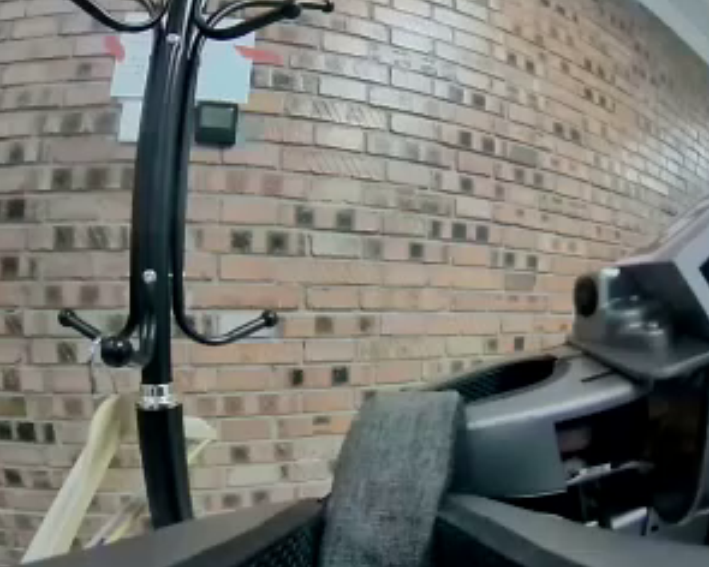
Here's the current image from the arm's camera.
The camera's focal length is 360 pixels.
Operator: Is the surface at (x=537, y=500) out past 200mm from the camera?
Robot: No.
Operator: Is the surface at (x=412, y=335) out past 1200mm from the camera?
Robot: No.
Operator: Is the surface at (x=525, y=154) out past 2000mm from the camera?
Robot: No.
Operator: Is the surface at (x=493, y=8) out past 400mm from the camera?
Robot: Yes.
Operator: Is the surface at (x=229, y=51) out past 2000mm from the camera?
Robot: No.
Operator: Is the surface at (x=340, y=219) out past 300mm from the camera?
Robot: Yes.
